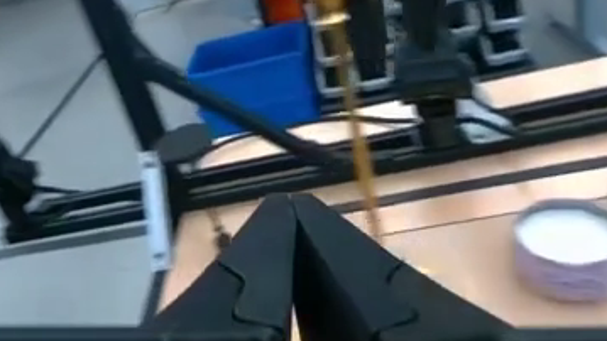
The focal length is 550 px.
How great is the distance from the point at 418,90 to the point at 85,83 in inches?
137.39

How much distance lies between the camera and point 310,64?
2.345 meters

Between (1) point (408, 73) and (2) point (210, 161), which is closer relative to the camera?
(1) point (408, 73)

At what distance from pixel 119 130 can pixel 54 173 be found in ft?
1.386

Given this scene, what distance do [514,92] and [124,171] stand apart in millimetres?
2097

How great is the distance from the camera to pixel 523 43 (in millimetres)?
2287

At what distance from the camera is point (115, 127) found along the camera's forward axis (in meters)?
2.961

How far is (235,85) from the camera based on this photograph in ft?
7.451

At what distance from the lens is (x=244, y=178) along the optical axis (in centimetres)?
77.0

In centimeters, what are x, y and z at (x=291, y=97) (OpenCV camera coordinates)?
(-5.5, -31.4, 230.6)

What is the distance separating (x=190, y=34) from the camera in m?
3.744

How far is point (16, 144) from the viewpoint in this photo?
311.7 cm

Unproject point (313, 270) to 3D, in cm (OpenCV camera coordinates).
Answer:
(0.1, 1.5, 8.3)

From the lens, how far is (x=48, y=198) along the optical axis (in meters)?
0.799

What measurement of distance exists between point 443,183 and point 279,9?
2.125m

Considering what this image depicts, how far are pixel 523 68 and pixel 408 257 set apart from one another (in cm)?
215.0

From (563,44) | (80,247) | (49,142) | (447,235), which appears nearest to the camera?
(447,235)

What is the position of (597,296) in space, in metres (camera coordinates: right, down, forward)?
(0.161, 0.069, 0.332)

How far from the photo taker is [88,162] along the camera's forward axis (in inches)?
106.04

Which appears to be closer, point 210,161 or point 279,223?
point 279,223

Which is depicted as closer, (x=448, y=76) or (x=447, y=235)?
(x=447, y=235)

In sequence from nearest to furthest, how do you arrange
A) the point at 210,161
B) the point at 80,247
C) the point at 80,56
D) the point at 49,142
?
the point at 210,161 < the point at 80,247 < the point at 49,142 < the point at 80,56

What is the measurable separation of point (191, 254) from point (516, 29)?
1959mm
